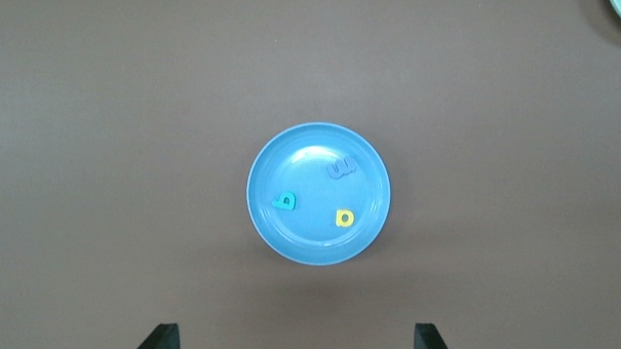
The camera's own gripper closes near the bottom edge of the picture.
distance, fingertips to the blue plate at 318,188 = 16 in.
